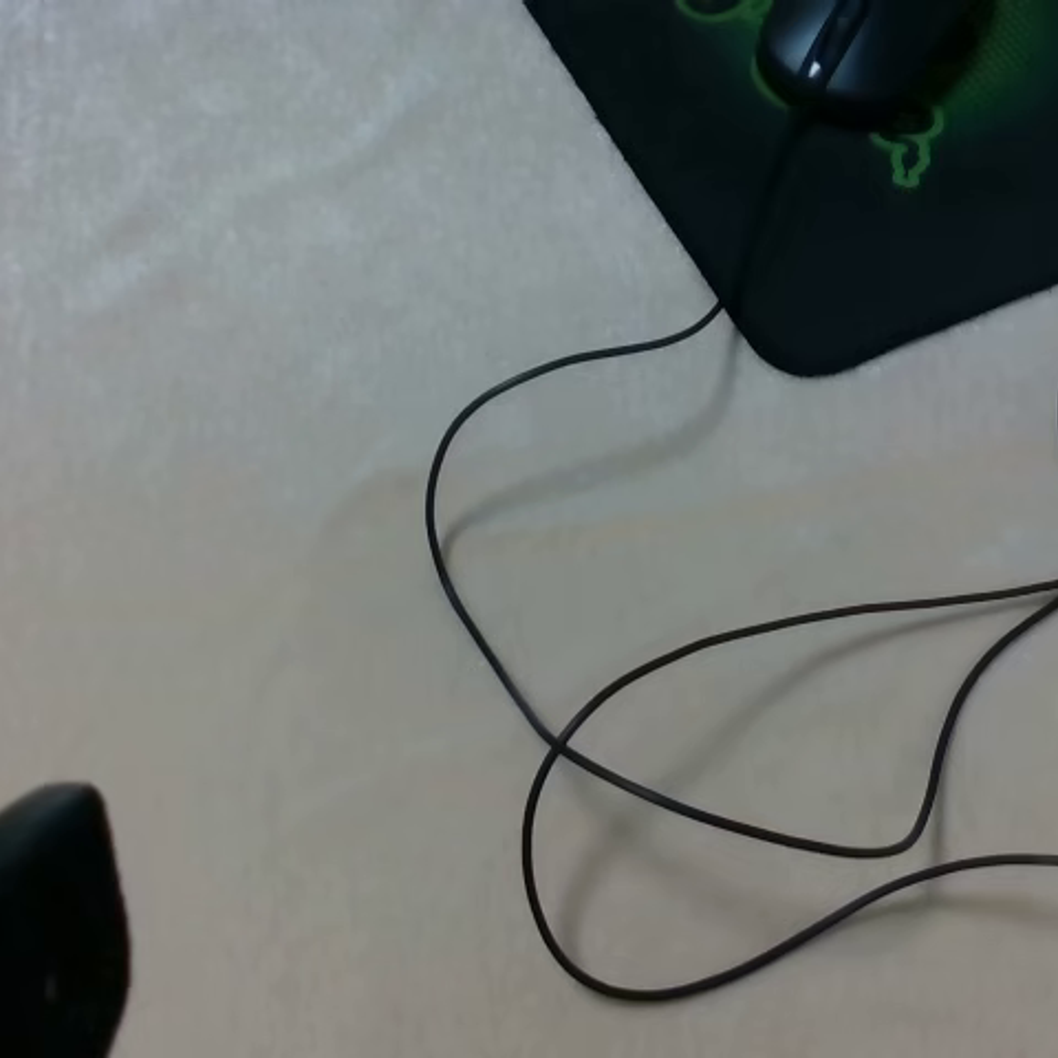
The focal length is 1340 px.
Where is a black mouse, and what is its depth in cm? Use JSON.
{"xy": [845, 56], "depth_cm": 46.4}
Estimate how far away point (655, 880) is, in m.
0.34
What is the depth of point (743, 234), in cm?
44.7
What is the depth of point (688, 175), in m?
0.46
